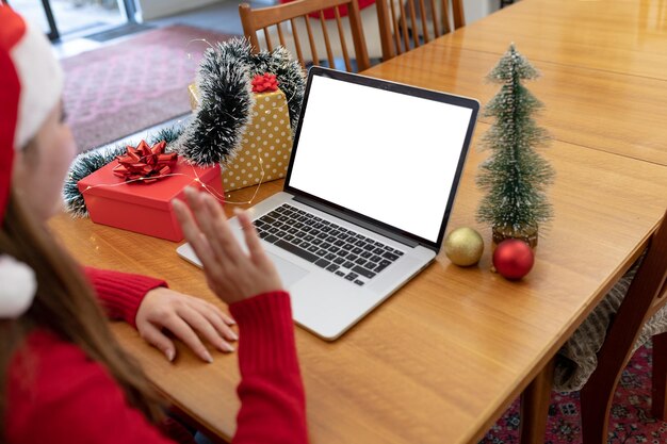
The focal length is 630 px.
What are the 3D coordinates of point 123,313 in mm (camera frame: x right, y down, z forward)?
(-300, 130, 896)

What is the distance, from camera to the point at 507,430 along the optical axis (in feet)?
4.94

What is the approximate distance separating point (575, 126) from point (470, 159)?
27 centimetres

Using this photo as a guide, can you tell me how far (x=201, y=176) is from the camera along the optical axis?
110cm

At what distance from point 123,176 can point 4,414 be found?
61 cm

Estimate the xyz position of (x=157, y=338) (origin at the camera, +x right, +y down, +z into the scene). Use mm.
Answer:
(-237, 156, 846)

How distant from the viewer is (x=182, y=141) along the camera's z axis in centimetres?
111

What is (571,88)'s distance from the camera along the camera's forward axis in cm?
152

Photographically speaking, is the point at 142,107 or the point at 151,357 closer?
the point at 151,357

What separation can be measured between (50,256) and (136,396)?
0.20 m

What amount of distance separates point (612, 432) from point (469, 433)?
3.26 ft

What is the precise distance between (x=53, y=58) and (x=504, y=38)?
1.52 metres

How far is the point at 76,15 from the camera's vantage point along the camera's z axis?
5141 millimetres

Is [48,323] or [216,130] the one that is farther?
[216,130]

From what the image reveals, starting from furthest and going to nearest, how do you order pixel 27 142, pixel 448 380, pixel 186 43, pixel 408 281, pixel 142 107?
pixel 186 43 > pixel 142 107 > pixel 408 281 > pixel 448 380 > pixel 27 142

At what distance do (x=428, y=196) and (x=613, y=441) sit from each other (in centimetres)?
92

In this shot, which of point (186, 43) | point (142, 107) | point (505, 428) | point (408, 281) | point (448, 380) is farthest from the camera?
point (186, 43)

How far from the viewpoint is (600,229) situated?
1.00 m

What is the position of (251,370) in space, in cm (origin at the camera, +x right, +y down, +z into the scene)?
(-9, 17, 72)

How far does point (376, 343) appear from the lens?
2.67ft

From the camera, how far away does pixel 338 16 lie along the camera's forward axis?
1.82 metres

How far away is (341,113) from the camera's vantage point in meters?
1.06

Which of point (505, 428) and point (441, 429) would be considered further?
point (505, 428)
